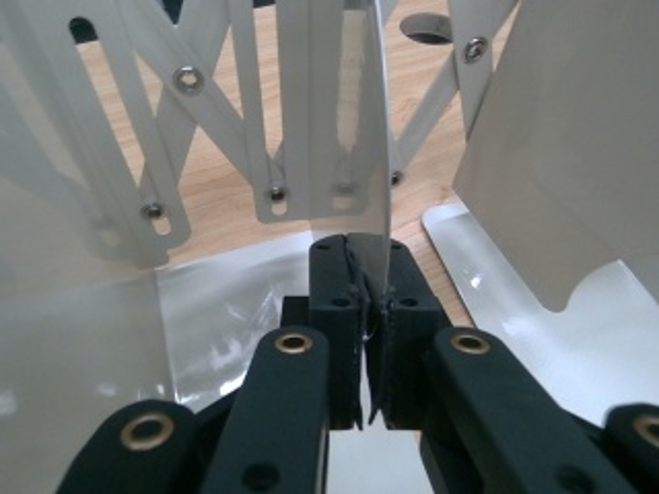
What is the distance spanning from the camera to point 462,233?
230 mm

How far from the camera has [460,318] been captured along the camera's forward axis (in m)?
0.201

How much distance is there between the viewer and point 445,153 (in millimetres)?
266

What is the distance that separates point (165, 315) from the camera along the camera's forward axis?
0.639ft

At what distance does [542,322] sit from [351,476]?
0.354 ft

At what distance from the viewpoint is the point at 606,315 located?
20.5 centimetres

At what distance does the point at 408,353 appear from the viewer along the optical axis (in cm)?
7.9

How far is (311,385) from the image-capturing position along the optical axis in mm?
61

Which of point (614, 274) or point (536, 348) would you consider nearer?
point (536, 348)

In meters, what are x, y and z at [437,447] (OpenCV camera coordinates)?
(0.018, 0.033, 0.073)

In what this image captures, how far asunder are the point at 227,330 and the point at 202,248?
0.048m

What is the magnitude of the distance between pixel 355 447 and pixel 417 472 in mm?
23

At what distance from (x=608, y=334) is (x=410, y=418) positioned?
0.521 feet

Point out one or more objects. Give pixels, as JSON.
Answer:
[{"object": "thin metal plate", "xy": [375, 194]}]

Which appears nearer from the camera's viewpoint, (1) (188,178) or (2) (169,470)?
(2) (169,470)

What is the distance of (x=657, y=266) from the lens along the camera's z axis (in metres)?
0.210

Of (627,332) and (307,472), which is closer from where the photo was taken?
(307,472)

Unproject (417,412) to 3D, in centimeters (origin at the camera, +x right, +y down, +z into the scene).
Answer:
(1.6, 3.0, 8.1)
